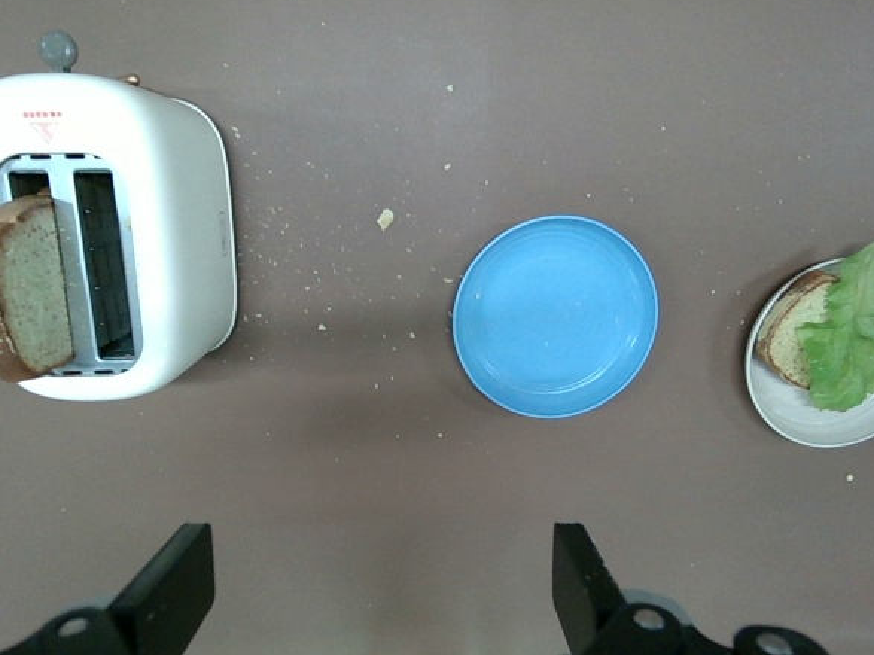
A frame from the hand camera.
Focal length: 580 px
### Turning the camera which way, right or left, would succeed in moving the toaster toward the centre of the frame?
left

### Sliding the camera sideways to get the toaster out of the shot quickest, which way should it move, left or right?
right

